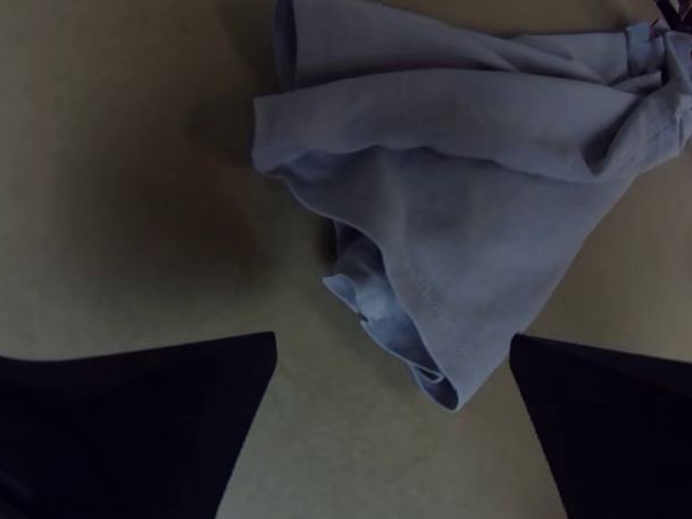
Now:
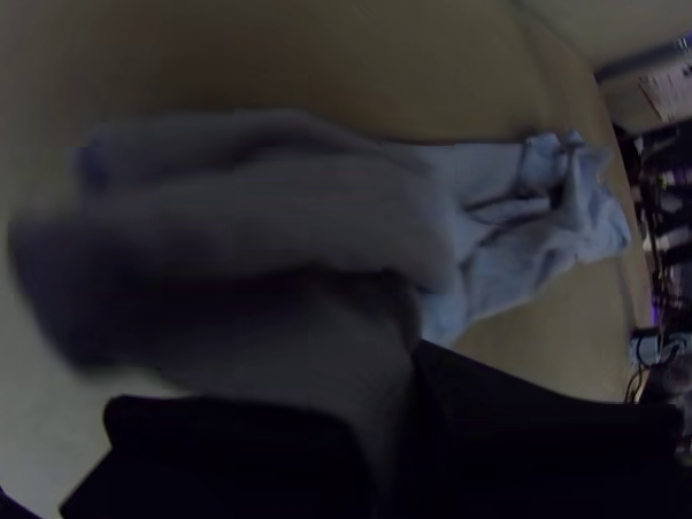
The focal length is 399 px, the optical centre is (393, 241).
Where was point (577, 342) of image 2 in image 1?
[668, 307]
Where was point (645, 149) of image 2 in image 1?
[682, 8]
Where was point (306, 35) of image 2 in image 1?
[98, 58]
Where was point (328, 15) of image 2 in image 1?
[137, 1]
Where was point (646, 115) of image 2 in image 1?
out of view
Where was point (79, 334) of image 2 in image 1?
moved
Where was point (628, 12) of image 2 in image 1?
out of view
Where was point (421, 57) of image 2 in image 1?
out of view
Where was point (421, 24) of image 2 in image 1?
out of view
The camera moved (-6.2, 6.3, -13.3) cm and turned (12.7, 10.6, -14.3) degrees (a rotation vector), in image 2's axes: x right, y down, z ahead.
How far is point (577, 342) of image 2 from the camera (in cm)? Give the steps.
In image 1: (668, 307)
Lens distortion: too large to triangulate
Depth by eye ≈ 46.5 cm
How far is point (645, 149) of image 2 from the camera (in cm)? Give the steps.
In image 1: (682, 8)
Lens distortion: too large to triangulate
Depth by eye ≈ 313.5 cm
